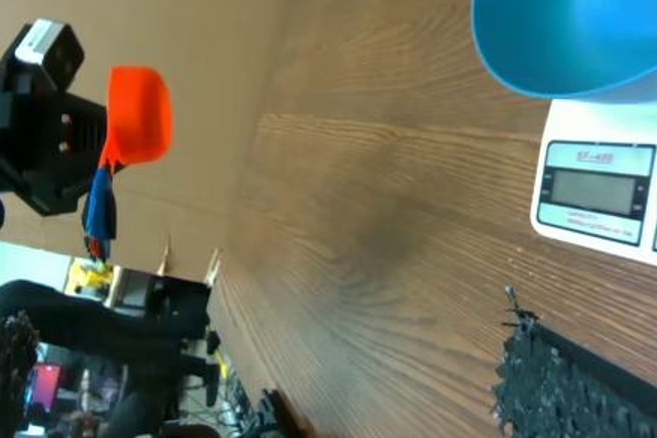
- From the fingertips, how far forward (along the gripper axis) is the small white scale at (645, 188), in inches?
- 6.3 in.
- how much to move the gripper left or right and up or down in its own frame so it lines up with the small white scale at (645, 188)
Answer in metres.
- 0.199 m to the right, 0.047 m down.
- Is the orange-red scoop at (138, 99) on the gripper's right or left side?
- Left.
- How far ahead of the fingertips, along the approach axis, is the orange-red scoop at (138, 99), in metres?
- 0.208 m.
